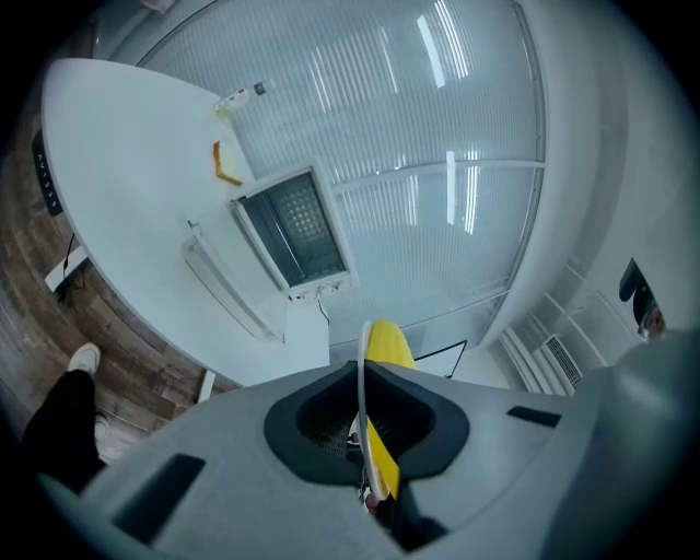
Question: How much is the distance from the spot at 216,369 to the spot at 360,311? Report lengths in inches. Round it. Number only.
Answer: 37

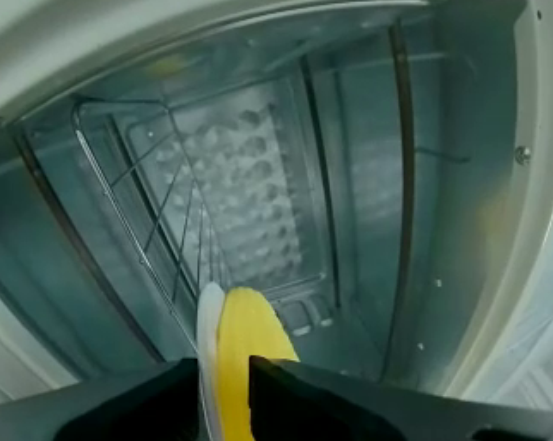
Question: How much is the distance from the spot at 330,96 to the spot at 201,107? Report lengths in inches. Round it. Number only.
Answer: 5

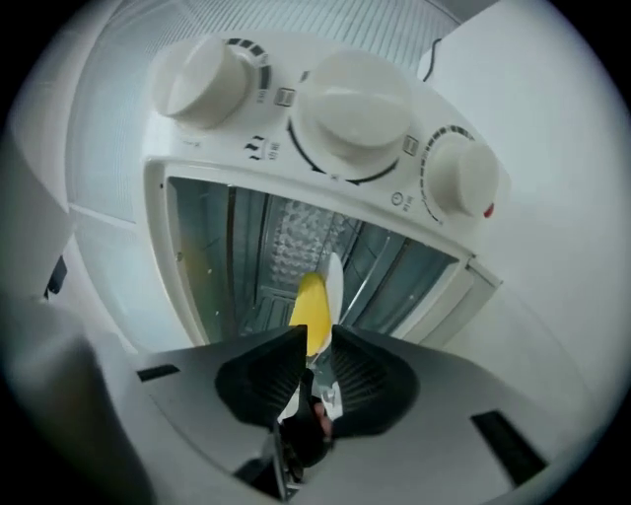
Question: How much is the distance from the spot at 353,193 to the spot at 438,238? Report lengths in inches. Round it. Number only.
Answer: 3

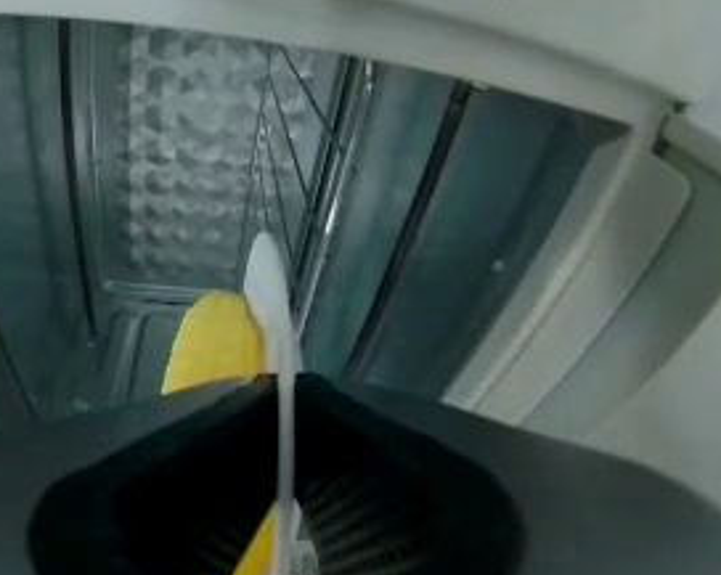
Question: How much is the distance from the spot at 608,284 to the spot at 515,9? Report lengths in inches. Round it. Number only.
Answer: 4

